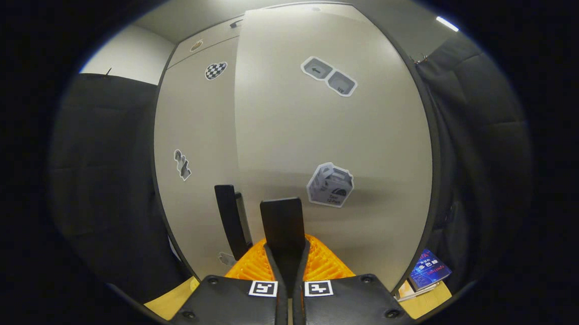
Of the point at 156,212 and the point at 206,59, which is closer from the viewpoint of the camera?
the point at 206,59

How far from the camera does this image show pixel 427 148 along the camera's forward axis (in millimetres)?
163

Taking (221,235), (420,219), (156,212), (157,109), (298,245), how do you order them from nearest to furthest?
(298,245) → (420,219) → (221,235) → (157,109) → (156,212)

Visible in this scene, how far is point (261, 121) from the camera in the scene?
0.648 ft

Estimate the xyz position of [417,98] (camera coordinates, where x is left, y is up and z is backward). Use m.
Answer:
(-0.183, 0.108, -0.161)

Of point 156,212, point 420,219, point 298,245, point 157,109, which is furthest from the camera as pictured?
point 156,212

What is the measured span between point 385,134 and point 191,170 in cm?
29.8

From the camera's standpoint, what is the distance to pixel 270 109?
0.641 ft

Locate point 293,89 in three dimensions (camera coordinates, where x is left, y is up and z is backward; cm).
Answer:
(-0.5, 10.7, -19.0)

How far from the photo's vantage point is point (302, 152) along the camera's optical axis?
19.0cm

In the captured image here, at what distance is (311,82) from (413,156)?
0.566 feet

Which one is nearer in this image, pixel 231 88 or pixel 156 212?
pixel 231 88

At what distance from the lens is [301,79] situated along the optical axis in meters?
0.187

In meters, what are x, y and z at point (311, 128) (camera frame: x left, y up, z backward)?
(-0.027, 0.046, -0.188)

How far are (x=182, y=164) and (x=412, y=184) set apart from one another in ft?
1.197

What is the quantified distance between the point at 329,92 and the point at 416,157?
150 mm

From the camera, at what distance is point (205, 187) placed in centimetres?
23.6

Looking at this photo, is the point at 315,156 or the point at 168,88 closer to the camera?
the point at 315,156

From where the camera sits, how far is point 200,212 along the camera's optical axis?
241mm

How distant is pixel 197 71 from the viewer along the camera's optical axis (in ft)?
0.787

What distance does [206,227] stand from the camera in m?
0.241

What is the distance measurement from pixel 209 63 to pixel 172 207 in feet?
1.106

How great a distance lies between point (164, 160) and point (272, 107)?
24.7cm
